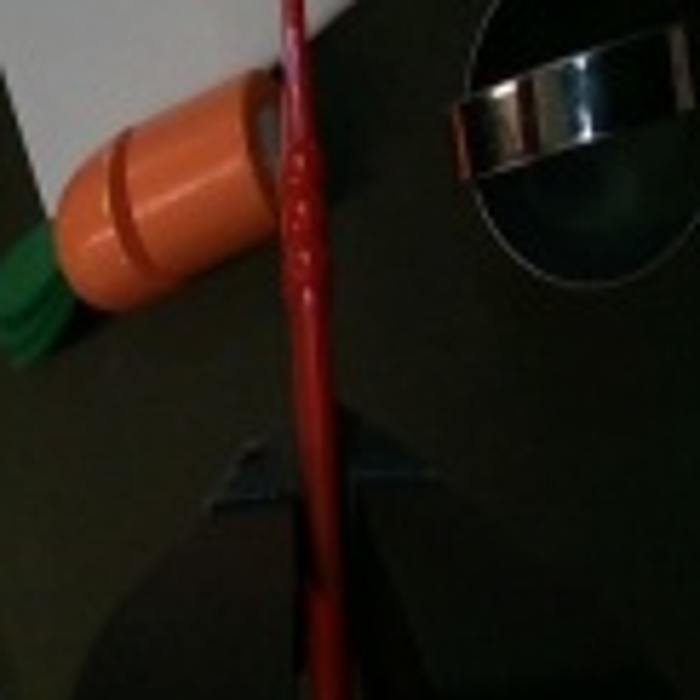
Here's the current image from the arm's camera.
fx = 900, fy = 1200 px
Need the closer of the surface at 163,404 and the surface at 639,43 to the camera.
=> The surface at 639,43.
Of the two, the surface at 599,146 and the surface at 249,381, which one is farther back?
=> The surface at 249,381.
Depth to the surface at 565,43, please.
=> 0.225 m.
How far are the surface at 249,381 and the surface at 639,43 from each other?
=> 0.140 m.
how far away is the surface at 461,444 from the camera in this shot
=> 0.254 m.
